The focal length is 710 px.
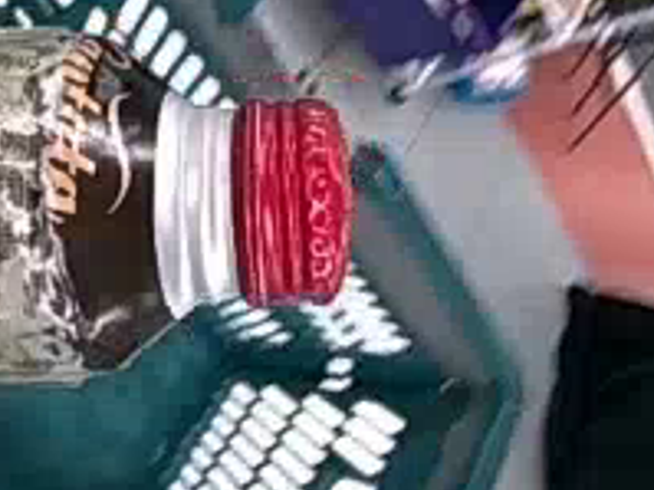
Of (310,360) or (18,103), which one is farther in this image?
(310,360)

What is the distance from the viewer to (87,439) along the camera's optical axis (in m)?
0.47

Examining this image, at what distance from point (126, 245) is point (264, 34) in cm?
19.3

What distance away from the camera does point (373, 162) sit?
32.6 cm

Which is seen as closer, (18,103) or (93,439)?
(18,103)

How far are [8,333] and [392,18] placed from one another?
1688 mm

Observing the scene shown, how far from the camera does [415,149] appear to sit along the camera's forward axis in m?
2.15

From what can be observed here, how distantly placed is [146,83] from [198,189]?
0.02 meters

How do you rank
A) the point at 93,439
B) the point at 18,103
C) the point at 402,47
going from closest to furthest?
the point at 18,103
the point at 93,439
the point at 402,47

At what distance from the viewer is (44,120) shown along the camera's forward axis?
0.12 m

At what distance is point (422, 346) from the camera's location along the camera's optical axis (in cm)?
41.4

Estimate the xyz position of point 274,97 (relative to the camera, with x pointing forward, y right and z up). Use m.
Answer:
(0.313, -0.024, 0.066)

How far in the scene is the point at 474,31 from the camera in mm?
1666

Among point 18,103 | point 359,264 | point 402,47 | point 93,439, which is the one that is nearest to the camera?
point 18,103

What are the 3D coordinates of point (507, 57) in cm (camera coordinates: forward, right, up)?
(220.4, 52.3, 56.0)

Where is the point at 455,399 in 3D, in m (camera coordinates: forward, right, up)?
(0.417, 0.068, -0.085)

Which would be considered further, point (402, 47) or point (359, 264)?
point (402, 47)

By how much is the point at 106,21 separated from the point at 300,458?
0.927 ft

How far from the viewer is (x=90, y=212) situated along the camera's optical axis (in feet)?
0.38

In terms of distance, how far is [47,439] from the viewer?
0.45 meters

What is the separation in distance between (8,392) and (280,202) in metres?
0.37

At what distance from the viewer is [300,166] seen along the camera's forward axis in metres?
0.13
